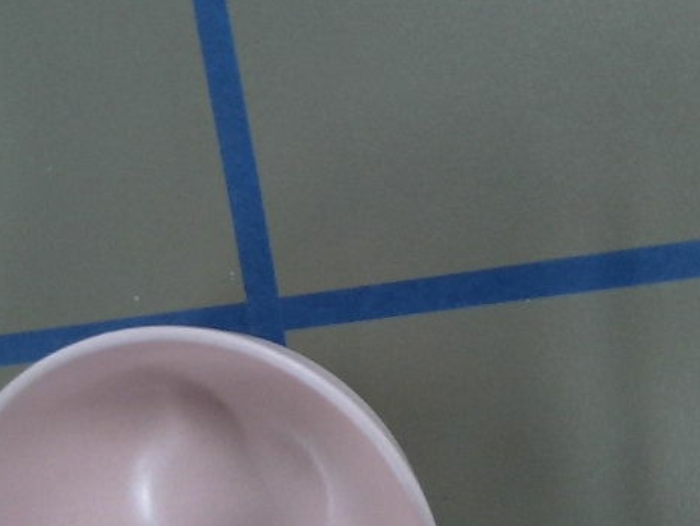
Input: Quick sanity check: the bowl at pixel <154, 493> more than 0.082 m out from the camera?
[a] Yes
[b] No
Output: [a] Yes
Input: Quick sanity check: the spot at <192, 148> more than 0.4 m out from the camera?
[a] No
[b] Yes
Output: [a] No
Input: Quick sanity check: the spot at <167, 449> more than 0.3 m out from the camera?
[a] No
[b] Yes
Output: [a] No
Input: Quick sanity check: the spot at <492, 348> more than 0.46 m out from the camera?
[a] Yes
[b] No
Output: [b] No
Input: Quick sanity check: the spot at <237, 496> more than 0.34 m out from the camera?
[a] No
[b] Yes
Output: [a] No
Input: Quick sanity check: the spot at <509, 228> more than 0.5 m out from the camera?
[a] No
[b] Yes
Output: [a] No
